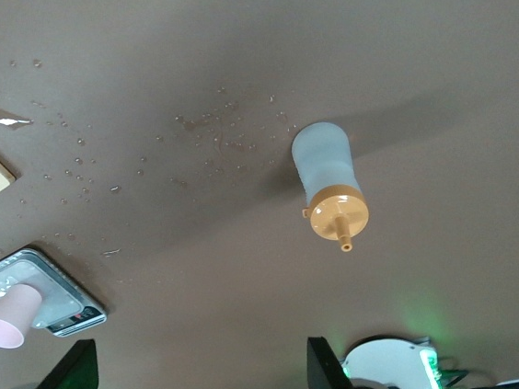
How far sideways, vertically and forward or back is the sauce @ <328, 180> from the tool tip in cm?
right 11.1 cm, up 6.9 cm, forward 18.8 cm

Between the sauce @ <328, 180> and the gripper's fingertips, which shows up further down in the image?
the gripper's fingertips

